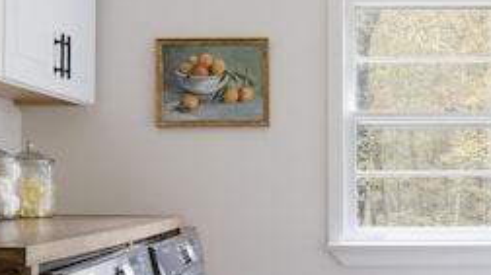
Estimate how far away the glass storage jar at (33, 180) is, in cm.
257.4
